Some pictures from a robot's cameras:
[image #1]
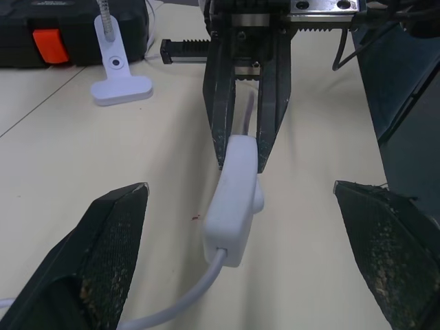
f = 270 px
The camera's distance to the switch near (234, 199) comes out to 93 millimeters.
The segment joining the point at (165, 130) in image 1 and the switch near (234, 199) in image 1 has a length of 215 millimeters.
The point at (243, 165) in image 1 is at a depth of 105 millimeters.
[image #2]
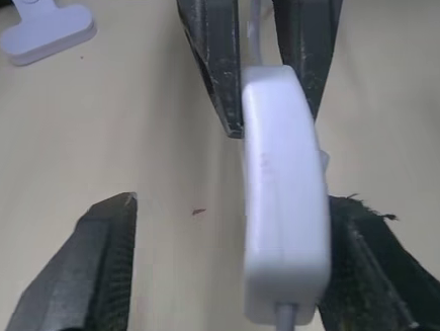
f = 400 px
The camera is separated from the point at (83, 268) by 67 millimeters.
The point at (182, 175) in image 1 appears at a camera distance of 248 millimeters.
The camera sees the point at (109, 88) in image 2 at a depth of 261 millimeters.
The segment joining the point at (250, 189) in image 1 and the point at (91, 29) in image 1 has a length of 349 millimeters.
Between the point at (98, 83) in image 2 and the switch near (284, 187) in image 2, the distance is 225 millimeters.
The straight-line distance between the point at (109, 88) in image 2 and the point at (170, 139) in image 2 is 68 millimeters.
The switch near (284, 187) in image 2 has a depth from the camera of 71 millimeters.
